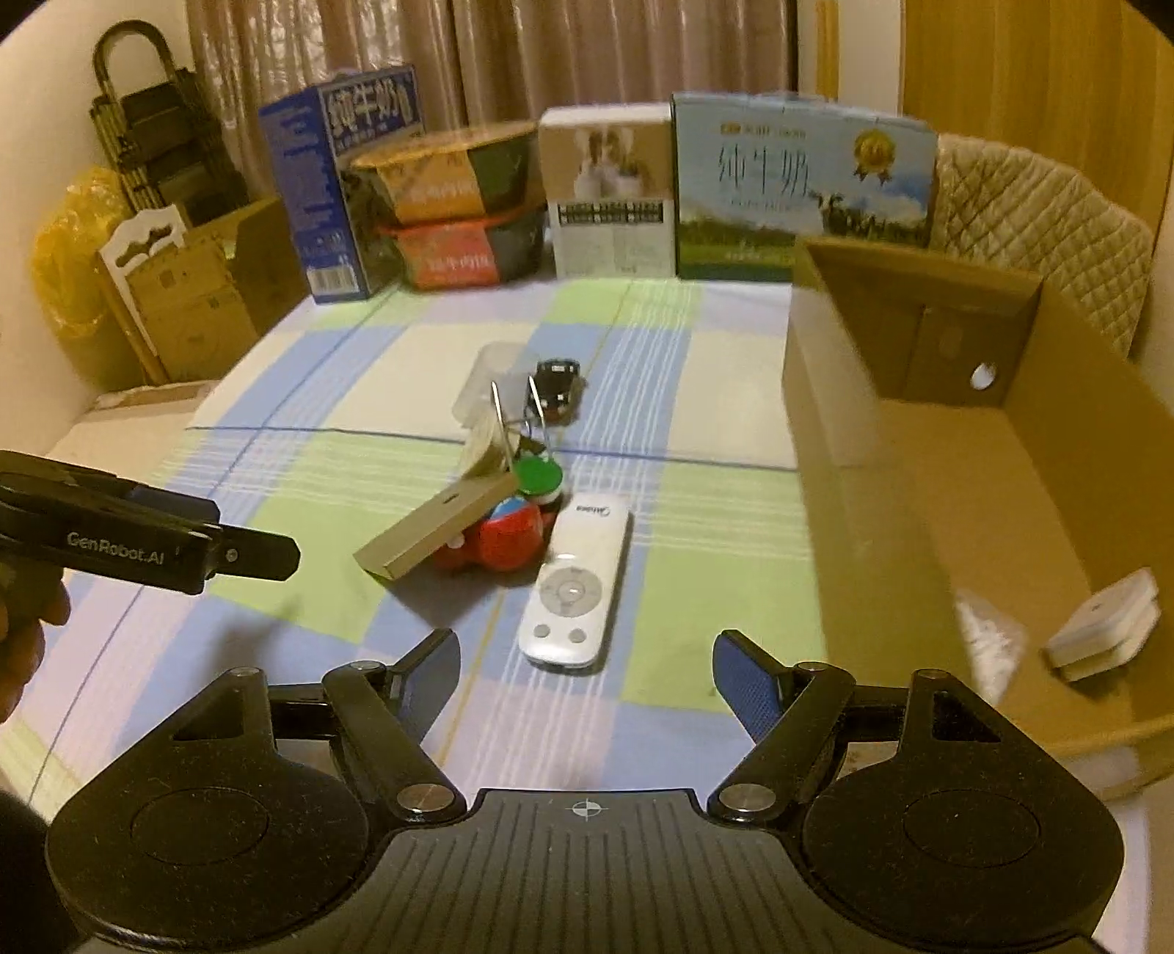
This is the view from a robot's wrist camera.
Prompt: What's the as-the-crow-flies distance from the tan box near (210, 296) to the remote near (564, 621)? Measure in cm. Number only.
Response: 123.3

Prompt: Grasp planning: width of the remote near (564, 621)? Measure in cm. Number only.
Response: 4.2

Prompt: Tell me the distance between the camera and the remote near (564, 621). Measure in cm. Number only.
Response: 27.0

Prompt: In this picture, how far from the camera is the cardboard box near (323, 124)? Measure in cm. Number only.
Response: 43.5

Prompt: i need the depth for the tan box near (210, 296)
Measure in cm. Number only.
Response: 98.2

